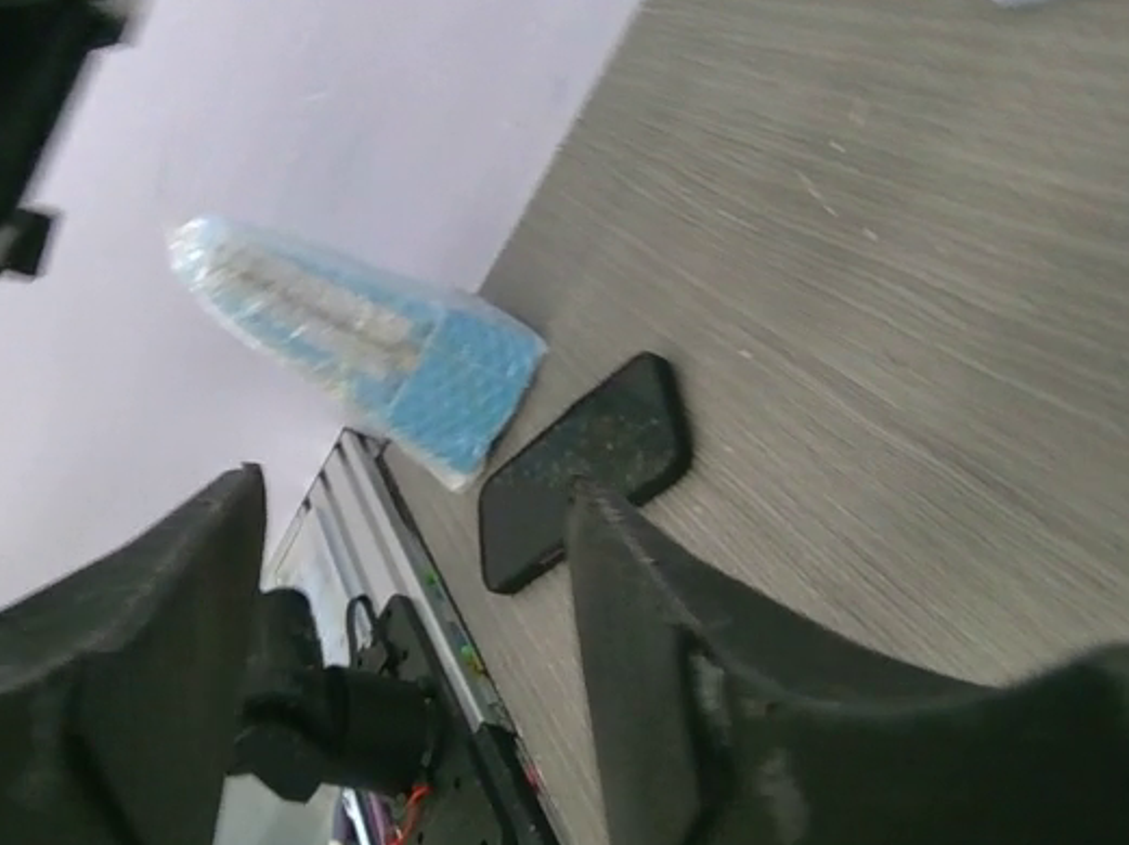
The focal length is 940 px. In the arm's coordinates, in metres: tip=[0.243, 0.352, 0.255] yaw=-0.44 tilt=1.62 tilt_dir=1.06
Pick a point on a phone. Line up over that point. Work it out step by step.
Phone: at (618, 440)
Where the gripper would land: (410, 496)
Gap right in the image ≈ -0.134 m, after correcting for the viewing angle (in raw pixels, the point is right of the landing spot)
Gap up in the image ≈ 0.217 m
Image right, in the arm's axes = (cos(yaw), sin(yaw)) = (cos(-0.44), sin(-0.44)) = (0.905, -0.426)
Image up, in the arm's axes = (-sin(yaw), cos(yaw)) = (0.426, 0.905)
Move = gap right * image right + gap up * image up = -0.134 * (0.905, -0.426) + 0.217 * (0.426, 0.905) = (-0.029, 0.253) m
Target = tip + move = (0.243, 0.352) + (-0.029, 0.253) = (0.214, 0.605) m
Length of the move = sqrt((-0.029)^2 + 0.253^2) = 0.255 m
Lined up to begin with (within 0.02 m)? 0.255 >= 0.02, so no
